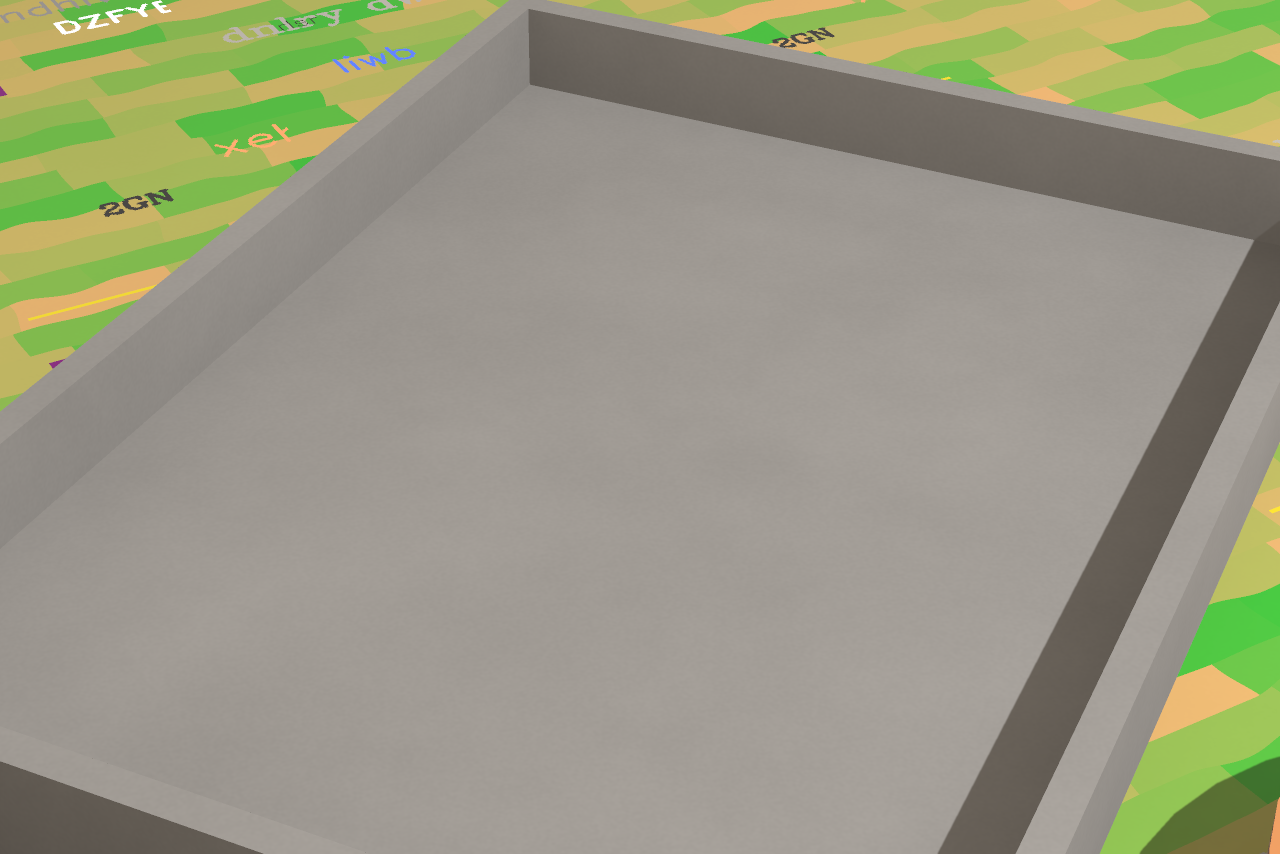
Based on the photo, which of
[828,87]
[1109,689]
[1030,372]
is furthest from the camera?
[828,87]

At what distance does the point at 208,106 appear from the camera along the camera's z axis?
53.1cm

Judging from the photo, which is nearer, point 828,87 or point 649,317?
point 649,317

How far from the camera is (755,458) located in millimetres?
416

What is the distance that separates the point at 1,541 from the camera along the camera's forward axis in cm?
39.3

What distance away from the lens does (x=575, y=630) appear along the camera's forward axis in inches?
14.82

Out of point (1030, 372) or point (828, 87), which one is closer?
point (1030, 372)

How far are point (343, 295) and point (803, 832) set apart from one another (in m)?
0.16

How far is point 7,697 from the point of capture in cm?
36.2

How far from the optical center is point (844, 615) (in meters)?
0.38

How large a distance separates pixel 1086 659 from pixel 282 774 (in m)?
0.12

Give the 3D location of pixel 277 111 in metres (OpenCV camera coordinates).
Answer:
(-0.079, -0.068, 0.529)

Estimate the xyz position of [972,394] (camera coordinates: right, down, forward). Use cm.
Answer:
(5.9, -0.6, 43.3)

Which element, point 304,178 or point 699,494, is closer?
point 699,494

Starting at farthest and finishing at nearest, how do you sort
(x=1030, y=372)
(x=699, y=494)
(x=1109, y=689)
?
(x=1030, y=372), (x=699, y=494), (x=1109, y=689)

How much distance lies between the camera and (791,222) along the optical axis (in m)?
0.48

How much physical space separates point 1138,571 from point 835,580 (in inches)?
1.91

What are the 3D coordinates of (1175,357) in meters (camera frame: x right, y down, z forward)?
(0.097, -0.013, 0.443)

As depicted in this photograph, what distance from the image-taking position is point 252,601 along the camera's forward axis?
38.2 cm

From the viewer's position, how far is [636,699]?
0.36 m

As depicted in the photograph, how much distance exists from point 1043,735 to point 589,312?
137 millimetres

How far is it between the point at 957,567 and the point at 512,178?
5.95 inches

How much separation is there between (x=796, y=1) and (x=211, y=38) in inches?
5.40
